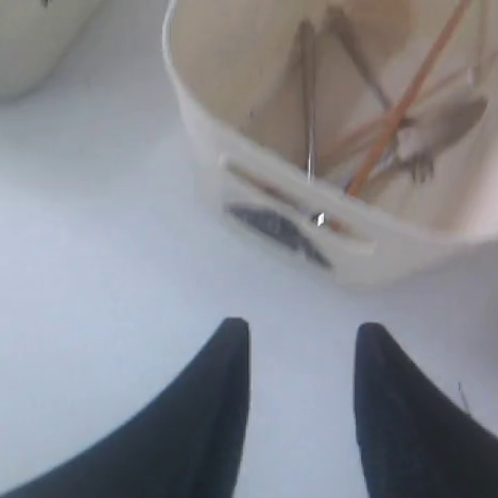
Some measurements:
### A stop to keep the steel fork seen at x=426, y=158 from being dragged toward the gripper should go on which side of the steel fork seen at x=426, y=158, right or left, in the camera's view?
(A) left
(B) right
(A) left

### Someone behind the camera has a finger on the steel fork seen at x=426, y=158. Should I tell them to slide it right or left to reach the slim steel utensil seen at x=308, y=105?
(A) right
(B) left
(B) left

